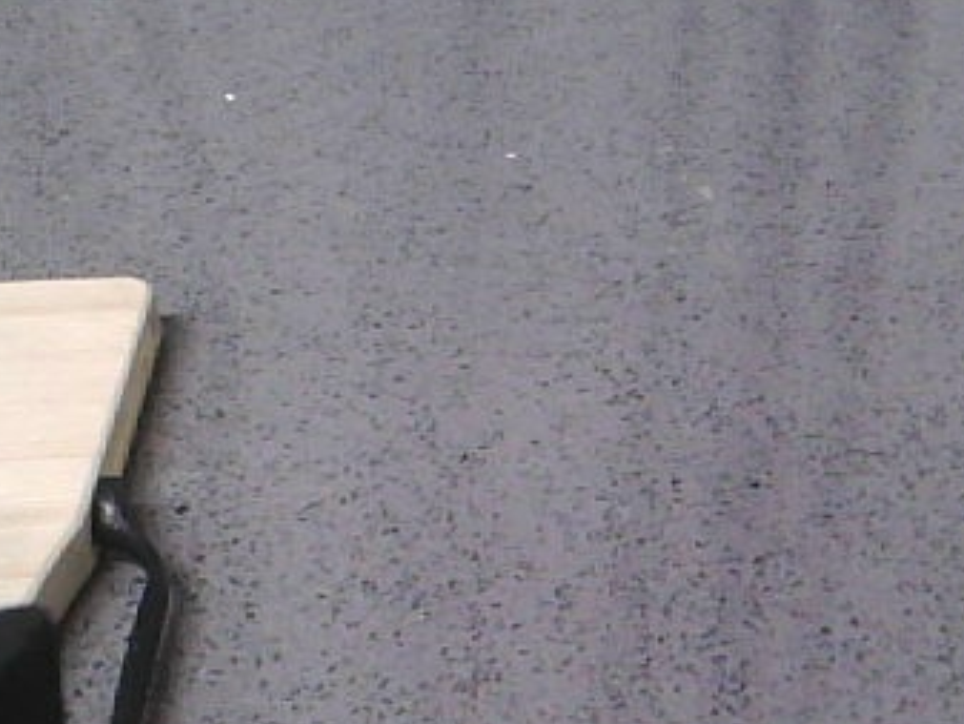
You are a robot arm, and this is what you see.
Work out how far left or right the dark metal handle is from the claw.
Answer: left: 10.4 cm
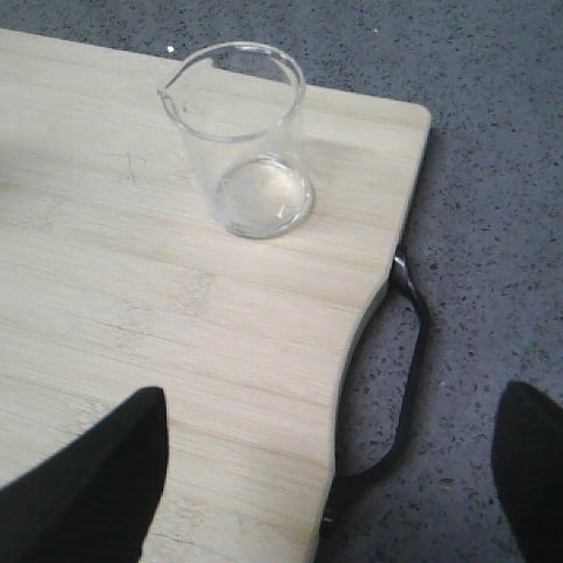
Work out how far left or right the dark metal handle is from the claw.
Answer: right: 0.3 cm
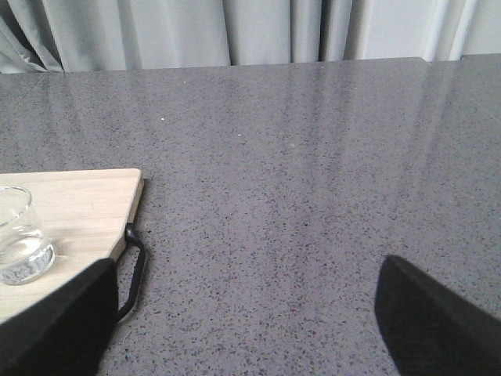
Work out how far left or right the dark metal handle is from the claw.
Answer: left: 10.6 cm
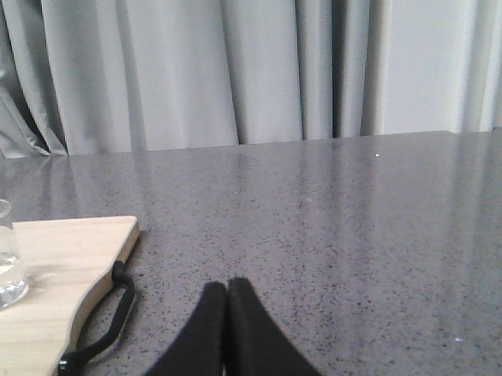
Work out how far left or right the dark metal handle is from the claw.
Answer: left: 8.5 cm
